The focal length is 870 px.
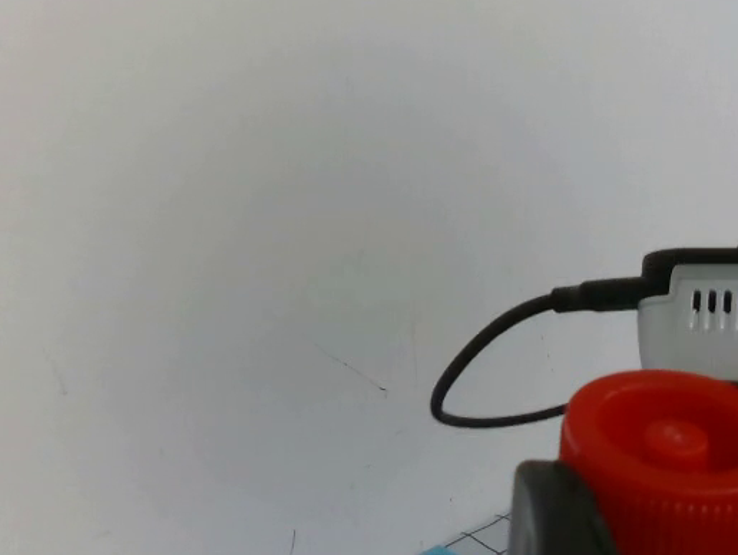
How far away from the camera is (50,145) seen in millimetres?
538

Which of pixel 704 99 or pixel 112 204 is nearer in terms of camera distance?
pixel 112 204

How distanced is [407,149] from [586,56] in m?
0.202

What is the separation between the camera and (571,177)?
80.2cm

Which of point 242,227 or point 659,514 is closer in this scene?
point 659,514

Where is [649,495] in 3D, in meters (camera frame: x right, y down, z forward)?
(0.033, 0.026, 0.104)

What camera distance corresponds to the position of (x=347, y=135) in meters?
0.657

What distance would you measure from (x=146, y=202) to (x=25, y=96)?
0.325ft

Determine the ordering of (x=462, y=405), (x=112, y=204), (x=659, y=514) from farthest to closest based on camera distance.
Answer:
(x=462, y=405) > (x=112, y=204) > (x=659, y=514)

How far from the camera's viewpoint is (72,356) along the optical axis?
57.1cm

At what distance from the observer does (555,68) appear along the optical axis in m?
0.758

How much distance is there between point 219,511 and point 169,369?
0.418 ft

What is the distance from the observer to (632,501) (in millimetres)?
105

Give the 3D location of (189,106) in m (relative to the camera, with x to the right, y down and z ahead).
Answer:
(-0.119, -0.114, 0.583)

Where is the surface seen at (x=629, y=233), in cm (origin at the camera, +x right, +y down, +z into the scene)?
(25.6, -4.3, 87.0)

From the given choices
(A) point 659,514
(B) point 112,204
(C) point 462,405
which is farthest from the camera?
(C) point 462,405

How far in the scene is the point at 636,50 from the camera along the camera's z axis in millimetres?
808

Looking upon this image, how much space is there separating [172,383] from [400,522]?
0.900ft

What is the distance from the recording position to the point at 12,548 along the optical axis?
1.878ft

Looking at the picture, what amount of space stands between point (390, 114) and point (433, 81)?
0.153ft

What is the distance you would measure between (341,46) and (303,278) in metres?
0.172

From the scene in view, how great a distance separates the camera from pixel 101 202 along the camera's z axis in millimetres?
562

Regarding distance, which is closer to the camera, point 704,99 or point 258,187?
point 258,187
